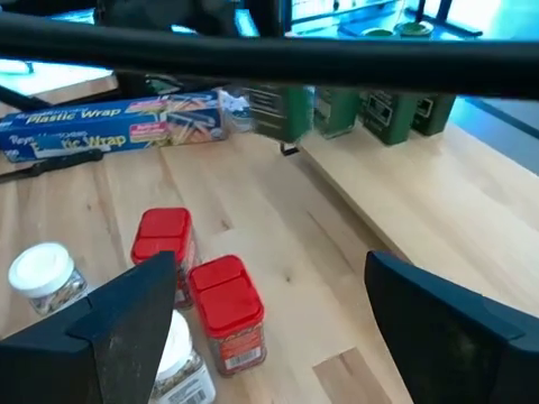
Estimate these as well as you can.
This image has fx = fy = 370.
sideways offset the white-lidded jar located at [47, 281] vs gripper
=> 15.3 cm left
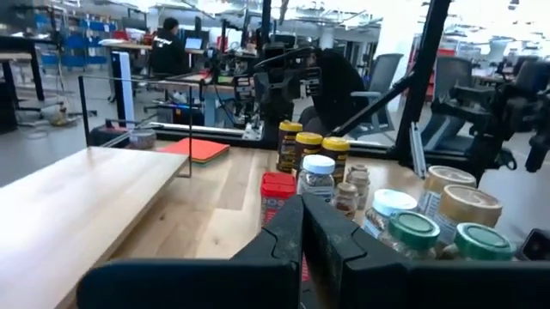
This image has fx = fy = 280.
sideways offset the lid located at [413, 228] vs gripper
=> 11.5 cm right
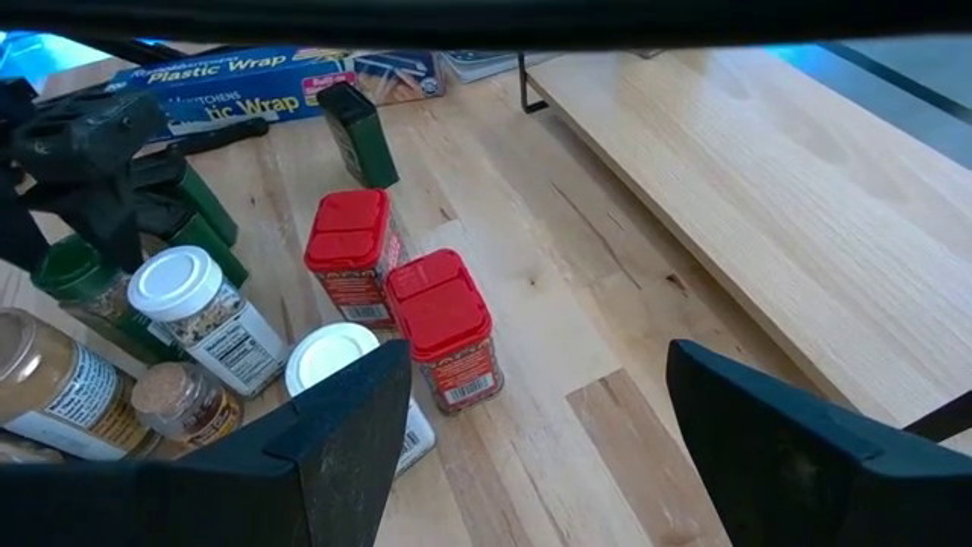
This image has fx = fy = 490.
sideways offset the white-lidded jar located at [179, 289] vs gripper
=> 17.8 cm left
